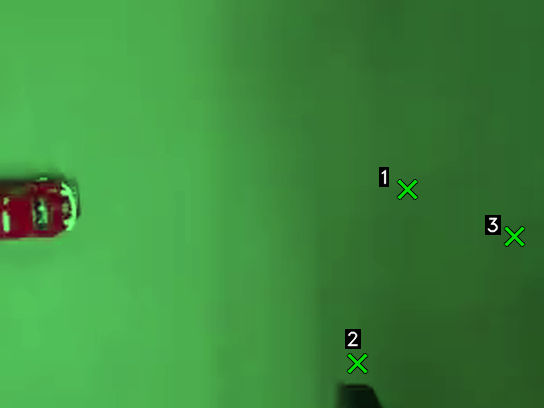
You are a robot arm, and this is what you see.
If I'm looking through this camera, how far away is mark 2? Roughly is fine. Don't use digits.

sixty-two centimetres

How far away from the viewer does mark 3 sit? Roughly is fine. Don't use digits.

sixty-one centimetres

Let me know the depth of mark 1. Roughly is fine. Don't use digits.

fifty-nine centimetres

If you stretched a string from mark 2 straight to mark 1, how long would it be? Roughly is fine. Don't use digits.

fifteen centimetres

